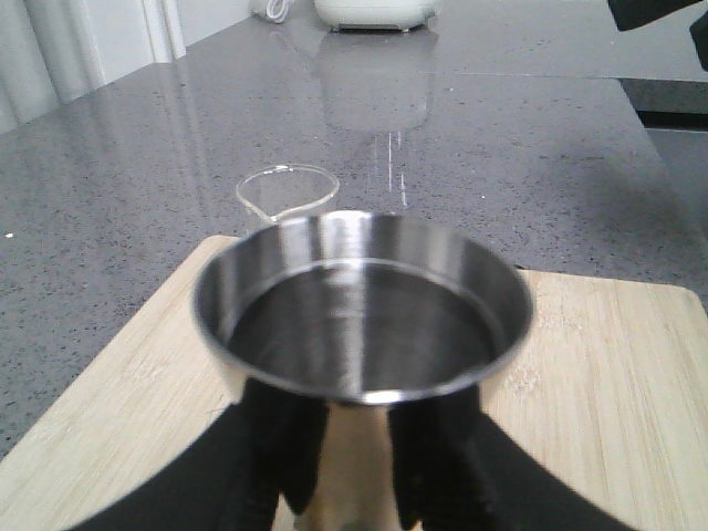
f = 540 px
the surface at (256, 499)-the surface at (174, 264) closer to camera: surface at (256, 499)
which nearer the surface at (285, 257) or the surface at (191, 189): surface at (285, 257)
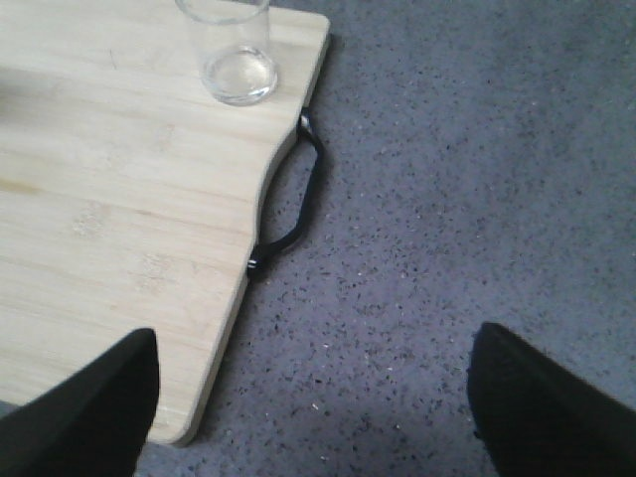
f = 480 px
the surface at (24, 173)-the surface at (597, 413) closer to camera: surface at (597, 413)
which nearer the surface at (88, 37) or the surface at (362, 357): surface at (362, 357)
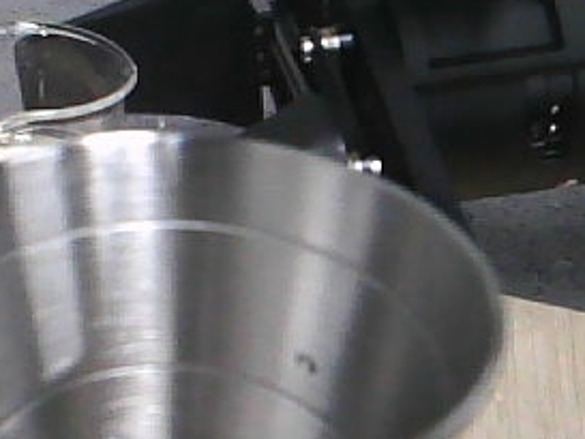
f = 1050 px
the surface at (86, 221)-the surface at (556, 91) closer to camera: surface at (86, 221)
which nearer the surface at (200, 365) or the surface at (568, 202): surface at (200, 365)
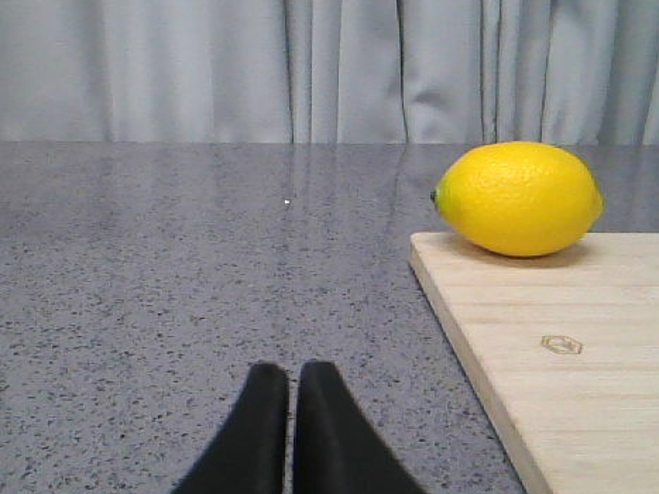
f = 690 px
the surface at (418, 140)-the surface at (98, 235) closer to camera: surface at (98, 235)
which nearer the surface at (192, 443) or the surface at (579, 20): surface at (192, 443)
